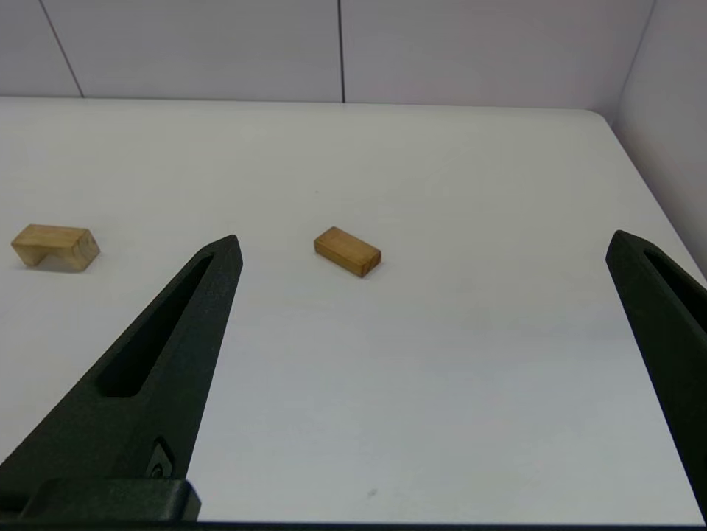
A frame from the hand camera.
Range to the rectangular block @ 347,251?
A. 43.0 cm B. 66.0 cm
A
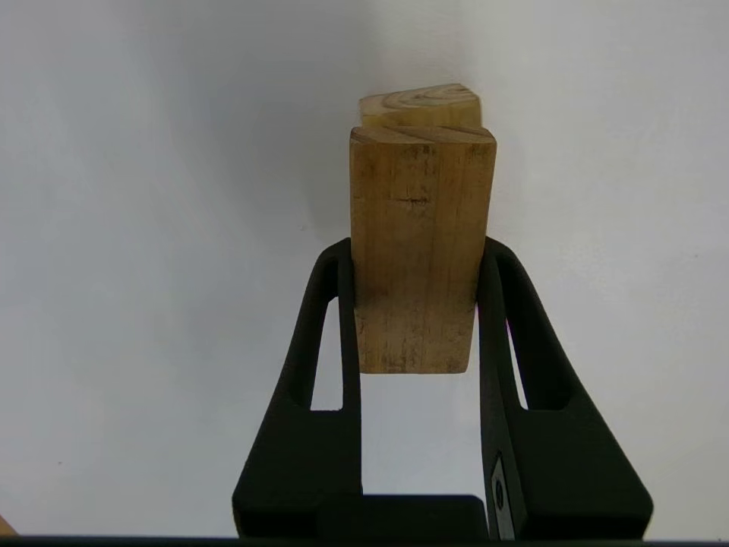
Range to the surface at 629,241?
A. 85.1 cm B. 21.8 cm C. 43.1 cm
B
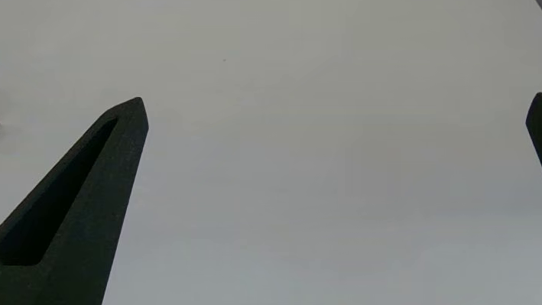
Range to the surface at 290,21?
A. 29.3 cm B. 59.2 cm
B
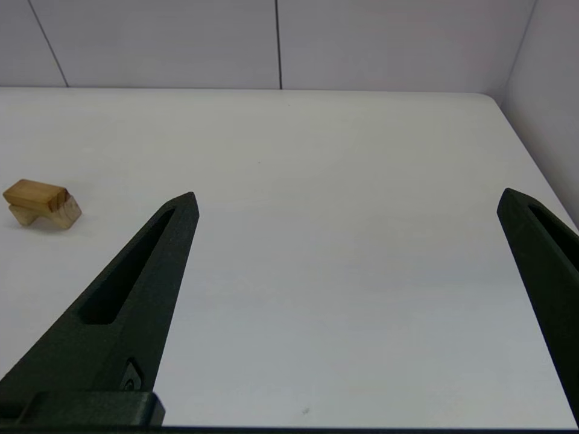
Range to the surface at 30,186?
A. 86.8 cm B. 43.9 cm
B
